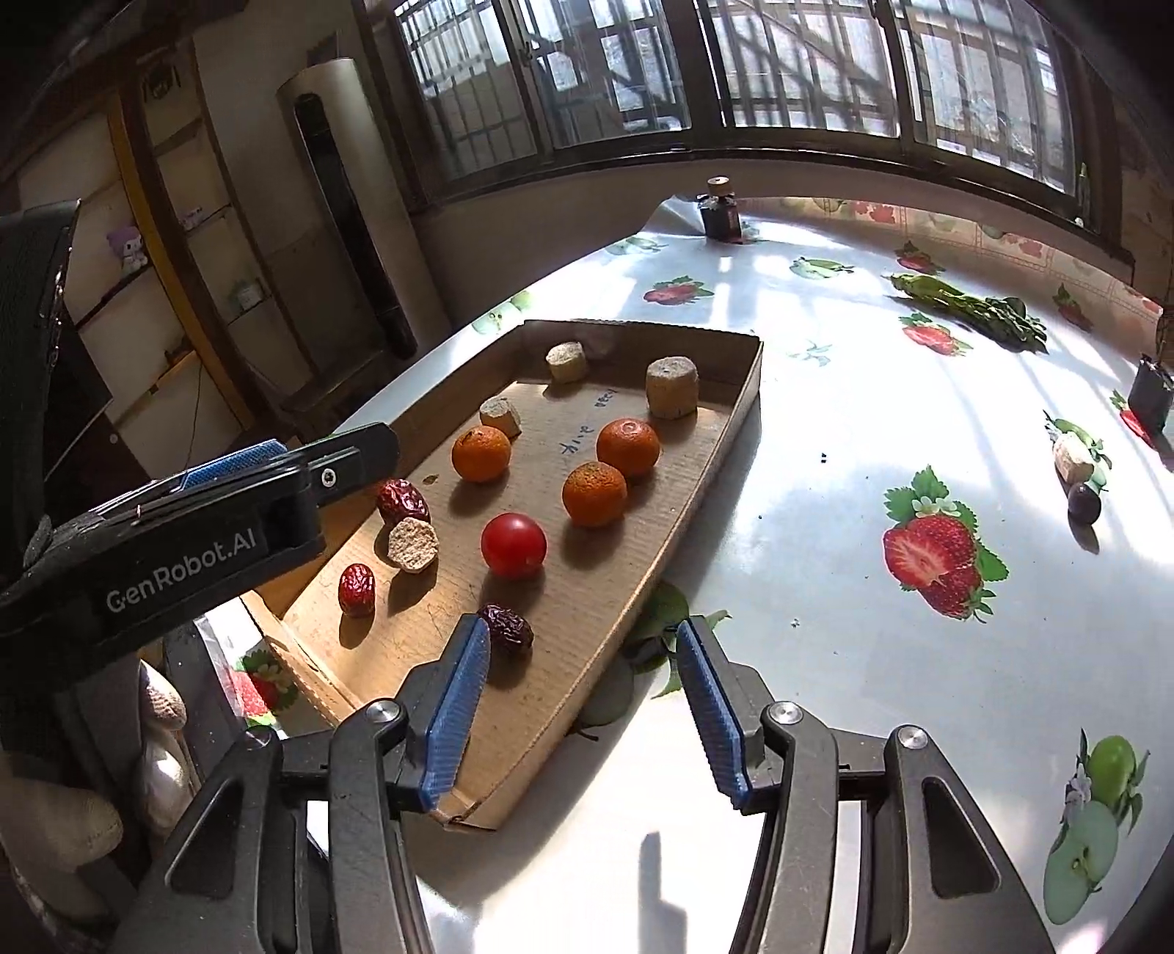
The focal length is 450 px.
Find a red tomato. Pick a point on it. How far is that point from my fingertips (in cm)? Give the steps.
Where the fingertips would meet: at (583, 630), depth ≈ 12.9 cm
Red tomato: at (511, 541), depth ≈ 19.5 cm
Ahead = object depth - fingertip depth = 19.5 - 12.9 = 6.6 cm
Right of the fingertips ≈ -3.1 cm
Down from the fingertips ≈ -2.1 cm
Distance = √(ahead² + right² + down²) = √(6.6² + (-3.1)² + (-2.1)²) = 7.6 cm
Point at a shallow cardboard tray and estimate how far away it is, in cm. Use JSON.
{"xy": [593, 584], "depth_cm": 20.1}
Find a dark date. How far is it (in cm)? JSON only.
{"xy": [397, 501], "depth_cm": 23.7}
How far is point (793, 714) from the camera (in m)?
0.07
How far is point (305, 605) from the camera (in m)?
0.23
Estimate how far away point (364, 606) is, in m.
0.21
